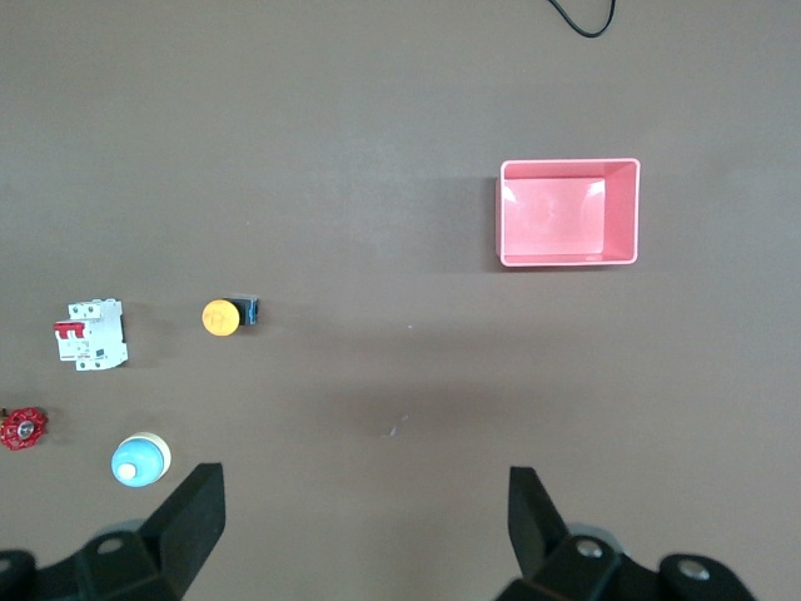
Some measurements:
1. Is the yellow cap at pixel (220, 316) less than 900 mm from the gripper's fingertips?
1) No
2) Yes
2
